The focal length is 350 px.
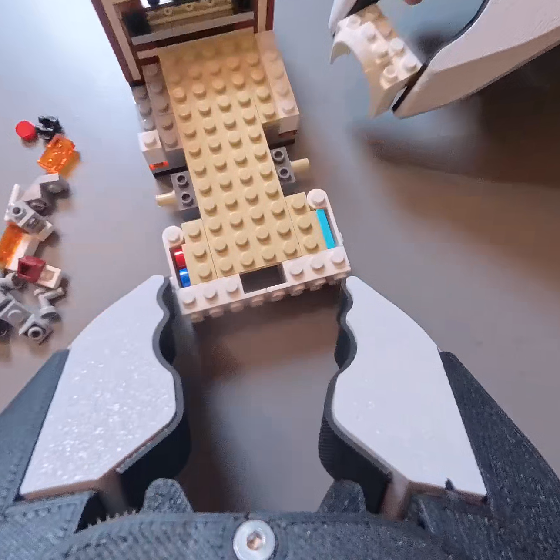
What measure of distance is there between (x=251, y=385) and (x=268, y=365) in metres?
0.010

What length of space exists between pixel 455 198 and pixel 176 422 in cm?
15.2

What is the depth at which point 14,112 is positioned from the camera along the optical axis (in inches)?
6.15

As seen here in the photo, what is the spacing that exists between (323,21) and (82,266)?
0.162 m

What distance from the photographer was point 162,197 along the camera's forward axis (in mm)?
142

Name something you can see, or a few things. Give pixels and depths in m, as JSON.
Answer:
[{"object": "lego truck", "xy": [227, 156], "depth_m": 0.137}]

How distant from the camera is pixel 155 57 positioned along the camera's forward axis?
144 mm

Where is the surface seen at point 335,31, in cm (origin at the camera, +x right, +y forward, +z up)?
(2.1, 14.6, 9.6)

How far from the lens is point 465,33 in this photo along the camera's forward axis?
0.403ft

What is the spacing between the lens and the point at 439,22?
0.185 m

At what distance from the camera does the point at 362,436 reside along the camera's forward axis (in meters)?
0.068

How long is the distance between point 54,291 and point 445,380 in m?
0.142

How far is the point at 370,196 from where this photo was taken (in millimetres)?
162

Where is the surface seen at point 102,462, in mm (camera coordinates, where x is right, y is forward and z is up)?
(-33, 60, -34)

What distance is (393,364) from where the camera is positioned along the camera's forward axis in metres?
0.087
